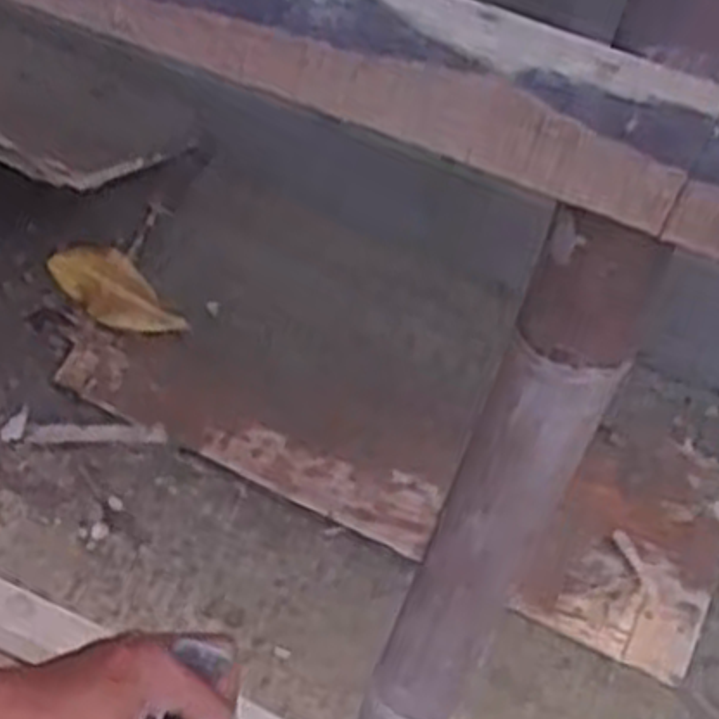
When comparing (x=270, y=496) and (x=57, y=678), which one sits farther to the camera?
(x=270, y=496)

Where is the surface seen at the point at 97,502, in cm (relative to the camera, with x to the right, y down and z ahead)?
(-29.5, 16.0, 145.7)

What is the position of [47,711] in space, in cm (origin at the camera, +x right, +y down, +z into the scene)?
(-13.6, 15.4, 56.0)

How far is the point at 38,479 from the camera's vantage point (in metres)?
1.471

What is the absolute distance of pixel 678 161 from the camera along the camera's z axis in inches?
21.37

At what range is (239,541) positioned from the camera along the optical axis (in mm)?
1465

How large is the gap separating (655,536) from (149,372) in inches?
24.09

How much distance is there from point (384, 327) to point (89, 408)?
14.88 inches

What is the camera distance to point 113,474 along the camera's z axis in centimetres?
147.6

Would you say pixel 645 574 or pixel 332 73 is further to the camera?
pixel 645 574

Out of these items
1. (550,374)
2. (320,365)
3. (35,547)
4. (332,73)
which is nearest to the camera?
(332,73)

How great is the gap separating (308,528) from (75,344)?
36.0 cm

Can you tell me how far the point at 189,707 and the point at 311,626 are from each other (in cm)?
82.0

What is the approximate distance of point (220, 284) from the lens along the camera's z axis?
1656 millimetres

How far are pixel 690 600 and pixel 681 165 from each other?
3.364ft

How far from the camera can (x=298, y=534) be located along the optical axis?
1468 millimetres

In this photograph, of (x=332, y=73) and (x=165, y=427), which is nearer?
(x=332, y=73)

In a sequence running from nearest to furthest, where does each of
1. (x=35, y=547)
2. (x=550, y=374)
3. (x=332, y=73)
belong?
(x=332, y=73), (x=550, y=374), (x=35, y=547)

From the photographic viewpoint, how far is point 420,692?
810 mm

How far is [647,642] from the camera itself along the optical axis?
4.728ft

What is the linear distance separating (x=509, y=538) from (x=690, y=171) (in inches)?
10.63

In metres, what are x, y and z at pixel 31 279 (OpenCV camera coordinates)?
(-0.401, -0.099, 1.589)

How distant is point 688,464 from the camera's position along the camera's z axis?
62.08 inches
